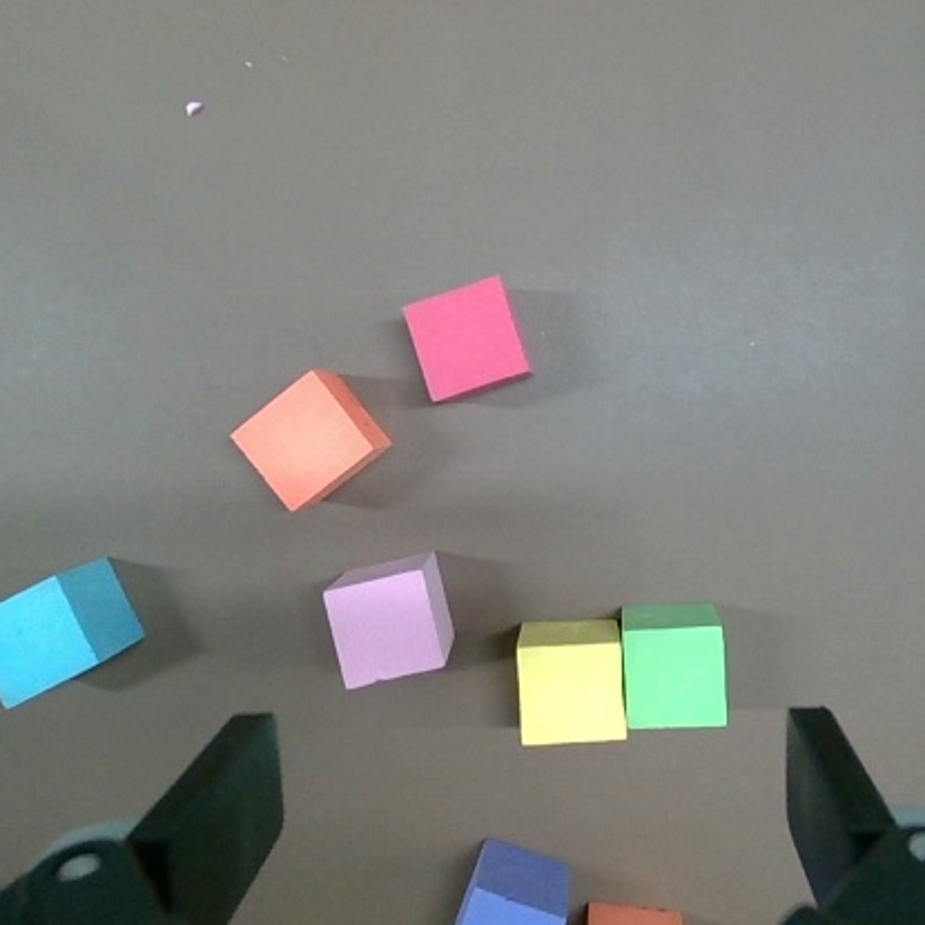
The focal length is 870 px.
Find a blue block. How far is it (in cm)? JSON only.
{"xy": [39, 638], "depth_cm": 50.0}
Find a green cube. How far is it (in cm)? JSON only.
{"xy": [672, 643], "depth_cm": 50.7}
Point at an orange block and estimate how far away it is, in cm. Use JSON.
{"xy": [310, 437], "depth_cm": 49.9}
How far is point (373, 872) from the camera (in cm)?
56.3
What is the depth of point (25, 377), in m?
0.559
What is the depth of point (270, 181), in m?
0.560
